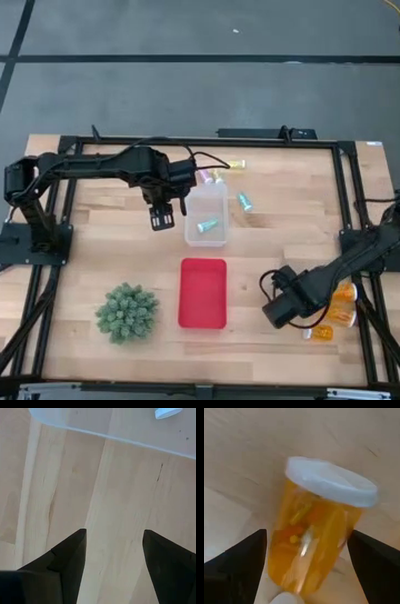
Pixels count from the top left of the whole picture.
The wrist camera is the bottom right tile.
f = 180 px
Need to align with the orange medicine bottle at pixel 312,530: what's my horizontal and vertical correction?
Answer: 0.0 cm to the right; 0.7 cm up
